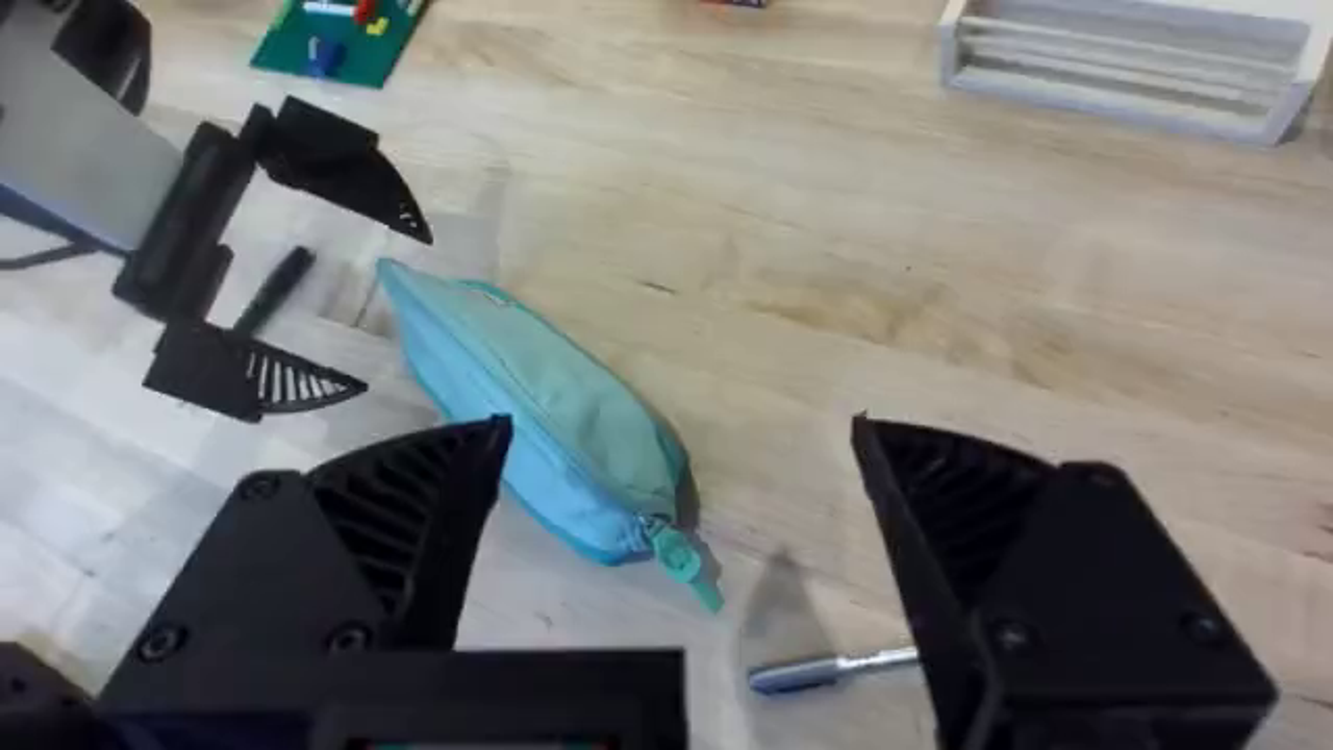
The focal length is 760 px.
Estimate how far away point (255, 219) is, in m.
0.622
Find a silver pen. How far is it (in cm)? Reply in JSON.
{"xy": [836, 671], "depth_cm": 37.3}
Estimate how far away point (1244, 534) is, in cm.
35.0
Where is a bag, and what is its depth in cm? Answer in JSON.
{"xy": [555, 417], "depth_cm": 37.2}
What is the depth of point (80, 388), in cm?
60.9
